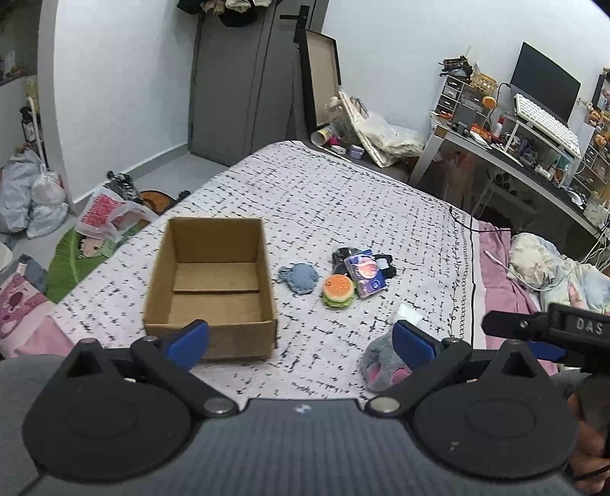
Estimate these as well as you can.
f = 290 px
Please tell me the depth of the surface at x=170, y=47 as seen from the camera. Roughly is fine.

~112 centimetres.

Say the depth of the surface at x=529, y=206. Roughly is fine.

~94 centimetres.

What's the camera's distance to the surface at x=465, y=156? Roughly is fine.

~98 centimetres.

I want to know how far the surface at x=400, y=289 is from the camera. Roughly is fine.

~49 centimetres.

